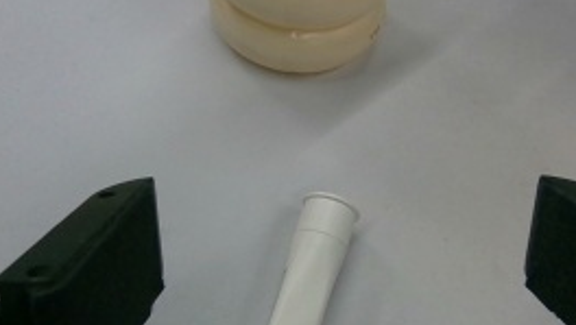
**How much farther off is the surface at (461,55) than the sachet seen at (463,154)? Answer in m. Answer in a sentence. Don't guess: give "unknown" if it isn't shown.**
unknown

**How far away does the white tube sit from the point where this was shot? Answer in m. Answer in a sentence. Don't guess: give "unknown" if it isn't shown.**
Measured from the camera, the white tube is 0.189 meters away.

